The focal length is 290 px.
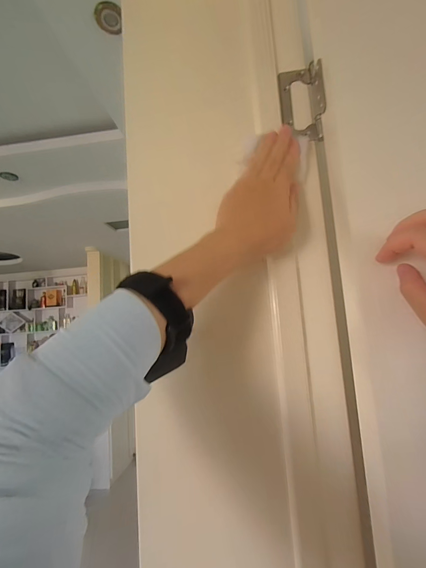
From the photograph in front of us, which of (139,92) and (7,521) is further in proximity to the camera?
(139,92)

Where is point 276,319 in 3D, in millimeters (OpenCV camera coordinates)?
(73, 41, 332)

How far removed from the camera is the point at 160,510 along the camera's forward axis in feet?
1.061

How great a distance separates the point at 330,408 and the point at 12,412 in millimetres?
297

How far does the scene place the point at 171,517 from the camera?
326 mm

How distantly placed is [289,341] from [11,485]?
26.4 cm

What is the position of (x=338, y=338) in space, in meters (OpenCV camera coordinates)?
(0.143, 0.063, 0.328)

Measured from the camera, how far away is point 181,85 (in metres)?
0.389

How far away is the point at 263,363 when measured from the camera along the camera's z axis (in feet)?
1.110

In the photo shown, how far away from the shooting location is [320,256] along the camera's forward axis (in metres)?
0.341

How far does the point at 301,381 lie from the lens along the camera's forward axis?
32.0 cm

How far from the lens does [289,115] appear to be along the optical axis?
36.3 centimetres

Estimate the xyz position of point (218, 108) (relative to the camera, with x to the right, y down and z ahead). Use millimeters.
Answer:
(7, -232, 379)

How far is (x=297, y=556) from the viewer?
0.299 meters

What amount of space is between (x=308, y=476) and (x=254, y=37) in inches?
21.15

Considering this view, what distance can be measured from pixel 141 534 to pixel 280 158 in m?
0.452

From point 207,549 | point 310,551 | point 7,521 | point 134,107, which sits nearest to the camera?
point 7,521

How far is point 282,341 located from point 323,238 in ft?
0.433

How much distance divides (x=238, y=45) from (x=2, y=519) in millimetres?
511

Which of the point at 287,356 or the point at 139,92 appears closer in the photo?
the point at 287,356

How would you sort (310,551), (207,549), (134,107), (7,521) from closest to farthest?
1. (7,521)
2. (310,551)
3. (207,549)
4. (134,107)

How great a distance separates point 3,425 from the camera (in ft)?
0.519

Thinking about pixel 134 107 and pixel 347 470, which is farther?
pixel 134 107
